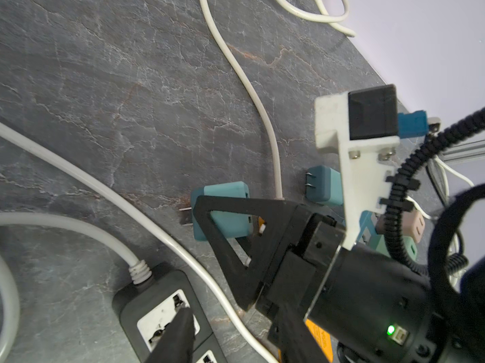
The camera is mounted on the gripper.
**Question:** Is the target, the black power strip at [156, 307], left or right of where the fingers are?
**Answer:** left

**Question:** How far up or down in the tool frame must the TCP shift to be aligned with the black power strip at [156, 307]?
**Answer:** down: 0.047 meters

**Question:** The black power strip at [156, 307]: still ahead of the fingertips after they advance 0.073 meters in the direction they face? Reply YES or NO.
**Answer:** NO

